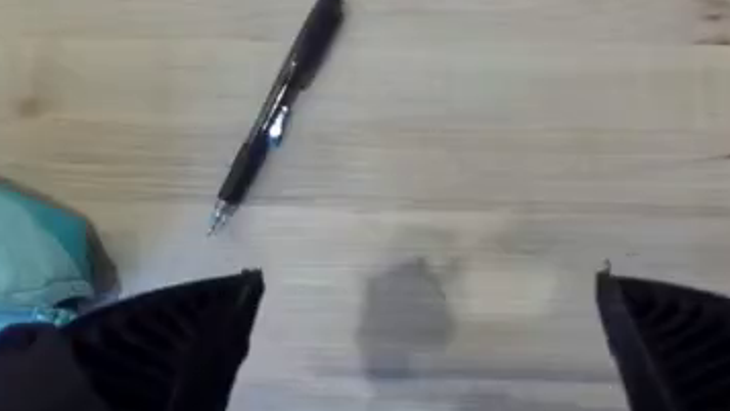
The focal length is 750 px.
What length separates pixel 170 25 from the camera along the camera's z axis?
0.428m

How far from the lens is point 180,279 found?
1.362 ft

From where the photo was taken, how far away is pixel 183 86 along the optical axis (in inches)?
16.71

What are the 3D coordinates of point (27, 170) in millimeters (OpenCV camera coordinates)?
(-186, -19, 432)

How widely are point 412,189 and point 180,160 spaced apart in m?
0.128

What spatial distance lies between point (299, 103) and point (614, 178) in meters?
0.175

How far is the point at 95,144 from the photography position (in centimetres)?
42.8

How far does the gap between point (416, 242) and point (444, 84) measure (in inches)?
3.41

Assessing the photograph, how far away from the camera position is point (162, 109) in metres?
0.425

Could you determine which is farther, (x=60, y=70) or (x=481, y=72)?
(x=60, y=70)

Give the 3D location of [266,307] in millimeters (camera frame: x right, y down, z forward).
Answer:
(-52, 55, 407)

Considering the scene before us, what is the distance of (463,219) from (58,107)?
23.4 centimetres

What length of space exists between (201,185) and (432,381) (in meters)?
0.165

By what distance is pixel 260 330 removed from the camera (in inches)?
16.01

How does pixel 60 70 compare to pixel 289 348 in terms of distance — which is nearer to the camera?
pixel 289 348

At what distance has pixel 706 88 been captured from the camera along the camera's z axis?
0.385 metres

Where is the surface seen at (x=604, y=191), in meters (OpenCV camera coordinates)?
(0.127, -0.008, 0.388)

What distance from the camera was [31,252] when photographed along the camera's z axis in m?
0.373

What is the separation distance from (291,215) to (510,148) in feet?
0.405

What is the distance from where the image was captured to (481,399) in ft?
1.273

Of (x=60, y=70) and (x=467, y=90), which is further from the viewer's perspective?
(x=60, y=70)
